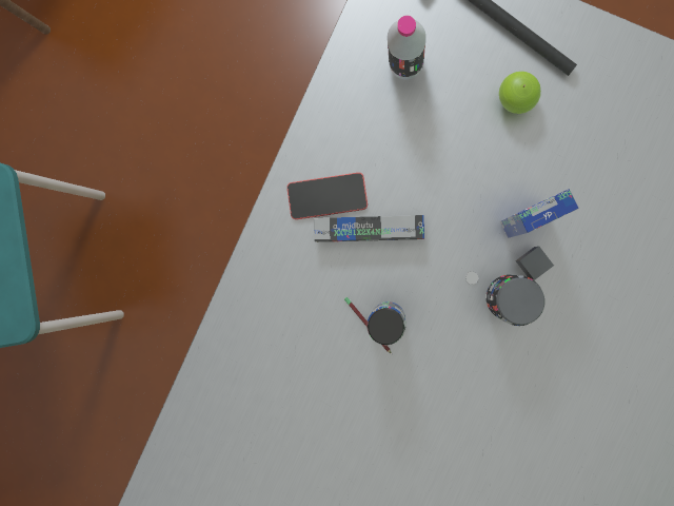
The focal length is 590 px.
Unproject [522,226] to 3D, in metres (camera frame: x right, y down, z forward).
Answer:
(0.299, -0.043, 0.937)

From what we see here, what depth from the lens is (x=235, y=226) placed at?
1879 millimetres

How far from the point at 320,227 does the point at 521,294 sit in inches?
15.06

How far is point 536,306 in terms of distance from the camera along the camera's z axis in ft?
3.206

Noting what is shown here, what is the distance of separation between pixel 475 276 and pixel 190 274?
3.493ft

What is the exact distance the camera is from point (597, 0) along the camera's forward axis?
1766 mm

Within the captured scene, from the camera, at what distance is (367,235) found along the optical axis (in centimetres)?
109.7

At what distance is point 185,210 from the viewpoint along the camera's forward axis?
1.898m

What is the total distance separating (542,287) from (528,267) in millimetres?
69

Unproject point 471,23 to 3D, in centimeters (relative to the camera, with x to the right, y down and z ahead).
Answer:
(25.7, -43.9, 112.1)

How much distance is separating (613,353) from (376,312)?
1.541ft

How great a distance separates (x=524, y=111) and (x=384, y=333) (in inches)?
18.95

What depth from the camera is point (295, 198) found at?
1.144 m

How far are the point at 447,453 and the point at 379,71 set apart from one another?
0.741 m

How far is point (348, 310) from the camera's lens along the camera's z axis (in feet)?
3.728

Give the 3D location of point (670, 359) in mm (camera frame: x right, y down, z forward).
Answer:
(621, 199, 1066)

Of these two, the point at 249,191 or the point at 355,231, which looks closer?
the point at 355,231

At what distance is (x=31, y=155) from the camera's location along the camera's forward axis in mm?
1958

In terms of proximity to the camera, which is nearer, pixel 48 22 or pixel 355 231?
pixel 355 231

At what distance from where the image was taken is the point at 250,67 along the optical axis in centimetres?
188.4
